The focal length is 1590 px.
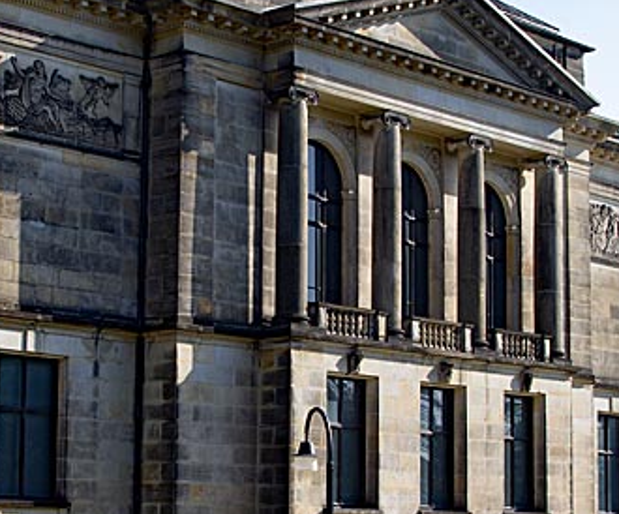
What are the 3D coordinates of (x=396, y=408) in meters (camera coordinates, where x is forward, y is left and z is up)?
(39.79, -2.19, -3.79)

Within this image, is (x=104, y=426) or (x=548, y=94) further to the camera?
(x=548, y=94)

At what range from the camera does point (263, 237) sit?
125ft

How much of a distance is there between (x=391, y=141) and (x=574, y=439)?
11328 mm

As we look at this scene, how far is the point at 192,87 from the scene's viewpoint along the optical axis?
37.3 metres

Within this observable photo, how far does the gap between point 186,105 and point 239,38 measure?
8.15 feet

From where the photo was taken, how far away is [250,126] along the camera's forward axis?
38.5 m

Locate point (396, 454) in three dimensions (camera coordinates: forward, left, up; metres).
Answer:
(39.72, -2.19, -4.97)

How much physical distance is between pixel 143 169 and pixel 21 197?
342 cm

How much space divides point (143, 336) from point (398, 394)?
6.98 metres

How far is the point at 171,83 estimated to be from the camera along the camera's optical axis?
123 feet

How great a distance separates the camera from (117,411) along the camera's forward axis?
120 ft

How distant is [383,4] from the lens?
132 ft

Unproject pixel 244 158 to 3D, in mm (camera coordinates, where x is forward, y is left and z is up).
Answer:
(38256, 1553, 2355)

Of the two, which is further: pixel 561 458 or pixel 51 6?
pixel 561 458

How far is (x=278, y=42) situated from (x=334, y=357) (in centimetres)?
774

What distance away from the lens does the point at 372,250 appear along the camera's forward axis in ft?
133

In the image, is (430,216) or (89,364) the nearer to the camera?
(89,364)

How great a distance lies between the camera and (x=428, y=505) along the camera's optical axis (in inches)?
1614

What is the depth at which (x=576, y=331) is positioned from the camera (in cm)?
4681

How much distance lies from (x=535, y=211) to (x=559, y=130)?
2.43m
